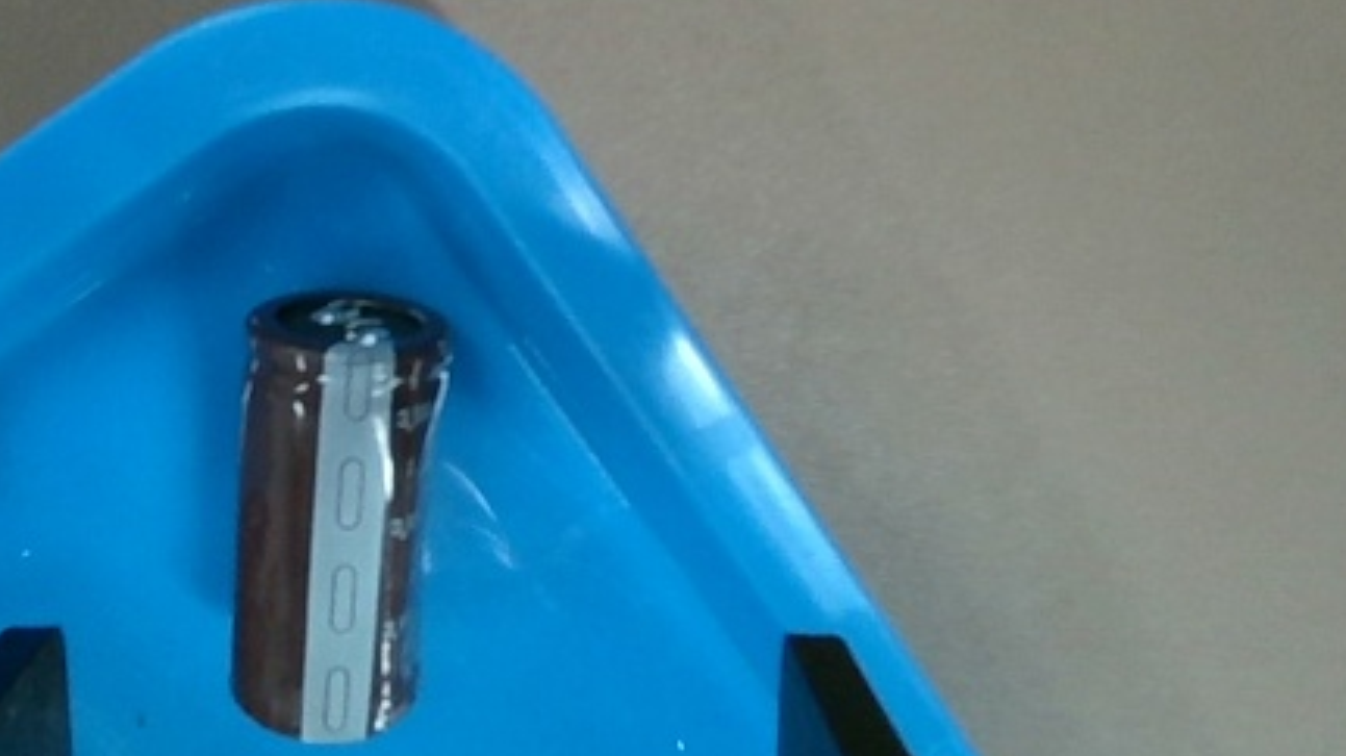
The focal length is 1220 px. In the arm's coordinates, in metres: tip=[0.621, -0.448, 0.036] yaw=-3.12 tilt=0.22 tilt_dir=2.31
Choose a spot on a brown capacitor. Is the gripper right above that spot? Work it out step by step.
Brown capacitor: pixel (338, 507)
Going straight down, the gripper lands at: (417, 650)
Gap right in the image ≈ -0.009 m
Gap up in the image ≈ 0.025 m
Image right, in the arm's axes = (cos(yaw), sin(yaw)) = (cos(-3.12), sin(-3.12)) = (-1.000, -0.022)
Image up, in the arm's axes = (-sin(yaw), cos(yaw)) = (0.022, -1.000)
Move = gap right × image right + gap up × image up = -0.009 × (-1.000, -0.022) + 0.025 × (0.022, -1.000) = (0.010, -0.025) m
New position = tip + move = (0.621, -0.448) + (0.010, -0.025) = (0.631, -0.473) m
Length of the move = √(0.010² + (-0.025)²) = 0.027 m
Lined up (within 0.02 m)? 0.027 ≥ 0.02, so no
